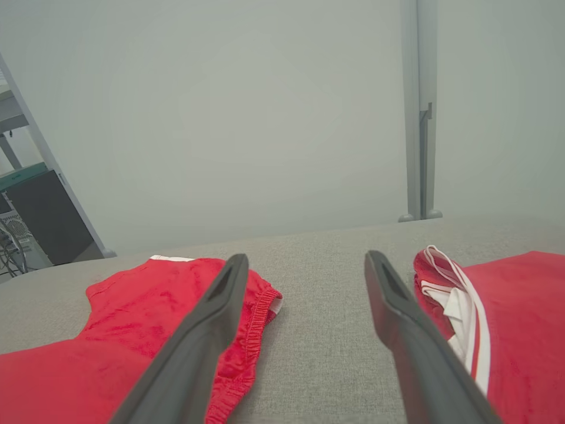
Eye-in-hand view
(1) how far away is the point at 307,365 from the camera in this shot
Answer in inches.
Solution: Depth: 9.8 in.
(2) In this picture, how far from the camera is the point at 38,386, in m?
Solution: Close to 0.289 m.
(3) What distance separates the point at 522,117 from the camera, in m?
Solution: I'd say 0.570 m.
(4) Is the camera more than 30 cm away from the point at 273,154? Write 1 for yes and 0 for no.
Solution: 1
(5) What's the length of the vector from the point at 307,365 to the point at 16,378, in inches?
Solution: Straight line: 12.0 in.
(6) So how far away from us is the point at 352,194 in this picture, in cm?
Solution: 69.9 cm from the camera.
